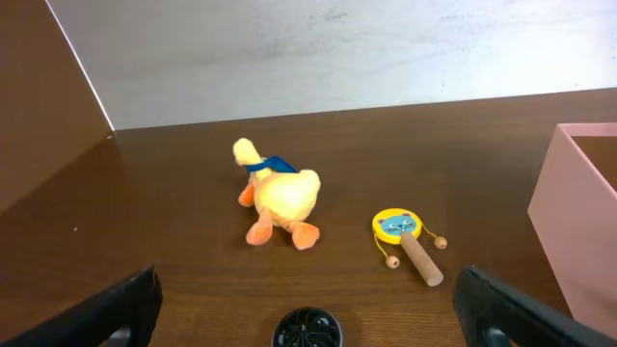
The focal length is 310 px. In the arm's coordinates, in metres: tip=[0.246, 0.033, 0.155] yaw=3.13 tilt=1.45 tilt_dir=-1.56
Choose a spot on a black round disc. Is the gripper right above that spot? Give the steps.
Black round disc: pixel (307, 328)
Where the gripper would land: below the image
Error right in the image ≈ -0.021 m
Error up in the image ≈ 0.072 m
Image right, in the arm's axes = (cos(yaw), sin(yaw)) = (cos(3.13), sin(3.13)) = (-1.000, 0.012)
Image up, in the arm's axes = (-sin(yaw), cos(yaw)) = (-0.012, -1.000)
Move = error right × image right + error up × image up = -0.021 × (-1.000, 0.012) + 0.072 × (-0.012, -1.000) = (0.020, -0.072) m
Goal = tip + move = (0.246, 0.033) + (0.020, -0.072) = (0.266, -0.039) m
Distance to move = √(0.020² + (-0.072)²) = 0.075 m
Lined up (within 0.02 m)? 0.075 ≥ 0.02, so no
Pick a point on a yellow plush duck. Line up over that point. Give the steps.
Yellow plush duck: pixel (281, 192)
Where the gripper would land: below the image
Error right in the image ≈ -0.045 m
Error up in the image ≈ 0.208 m
Image right, in the arm's axes = (cos(yaw), sin(yaw)) = (cos(3.13), sin(3.13)) = (-1.000, 0.012)
Image up, in the arm's axes = (-sin(yaw), cos(yaw)) = (-0.012, -1.000)
Move = error right × image right + error up × image up = -0.045 × (-1.000, 0.012) + 0.208 × (-0.012, -1.000) = (0.043, -0.209) m
Goal = tip + move = (0.246, 0.033) + (0.043, -0.209) = (0.289, -0.176) m
Distance to move = √(0.043² + (-0.209)²) = 0.213 m
Lined up to begin with (within 0.02 m)? 0.213 ≥ 0.02, so no
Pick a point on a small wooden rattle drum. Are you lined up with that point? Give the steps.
Small wooden rattle drum: pixel (397, 223)
Where the gripper would land: below the image
Error right in the image ≈ 0.073 m
Error up in the image ≈ 0.187 m
Image right, in the arm's axes = (cos(yaw), sin(yaw)) = (cos(3.13), sin(3.13)) = (-1.000, 0.012)
Image up, in the arm's axes = (-sin(yaw), cos(yaw)) = (-0.012, -1.000)
Move = error right × image right + error up × image up = 0.073 × (-1.000, 0.012) + 0.187 × (-0.012, -1.000) = (-0.075, -0.186) m
Goal = tip + move = (0.246, 0.033) + (-0.075, -0.186) = (0.171, -0.153) m
Distance to move = √((-0.075)² + (-0.186)²) = 0.201 m
Lined up (within 0.02 m)? 0.201 ≥ 0.02, so no
